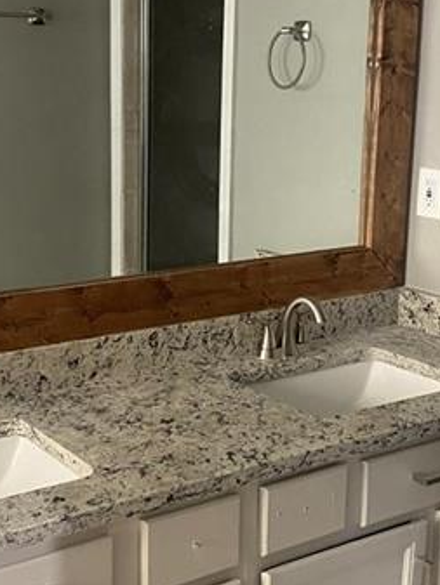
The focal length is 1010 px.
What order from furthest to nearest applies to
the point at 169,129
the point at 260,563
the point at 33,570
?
the point at 169,129, the point at 260,563, the point at 33,570

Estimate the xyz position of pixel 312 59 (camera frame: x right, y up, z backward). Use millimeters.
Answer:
(223, 566, -2465)

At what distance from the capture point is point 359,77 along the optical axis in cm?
251

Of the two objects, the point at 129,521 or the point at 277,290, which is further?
the point at 277,290

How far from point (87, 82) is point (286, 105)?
568mm

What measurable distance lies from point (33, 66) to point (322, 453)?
0.94 meters

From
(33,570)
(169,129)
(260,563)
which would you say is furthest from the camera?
(169,129)

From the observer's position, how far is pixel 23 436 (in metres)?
1.89

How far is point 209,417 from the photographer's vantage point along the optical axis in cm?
195

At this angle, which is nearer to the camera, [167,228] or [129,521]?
[129,521]

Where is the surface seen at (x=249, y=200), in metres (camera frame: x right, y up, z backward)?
(0.07, 0.22, -2.40)

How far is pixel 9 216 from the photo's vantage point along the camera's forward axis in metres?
2.02

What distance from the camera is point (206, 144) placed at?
7.55 ft

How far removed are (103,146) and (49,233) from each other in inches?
8.6

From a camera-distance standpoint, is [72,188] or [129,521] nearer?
[129,521]

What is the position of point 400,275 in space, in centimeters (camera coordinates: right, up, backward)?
(47, 5, -267)

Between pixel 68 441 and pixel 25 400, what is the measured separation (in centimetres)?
26

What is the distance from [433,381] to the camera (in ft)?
7.60

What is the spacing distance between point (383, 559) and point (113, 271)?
0.81 meters

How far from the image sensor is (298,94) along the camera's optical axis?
8.08 feet

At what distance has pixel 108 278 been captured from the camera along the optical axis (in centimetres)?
216

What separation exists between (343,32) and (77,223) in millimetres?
862

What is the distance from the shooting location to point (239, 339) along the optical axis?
7.78 feet
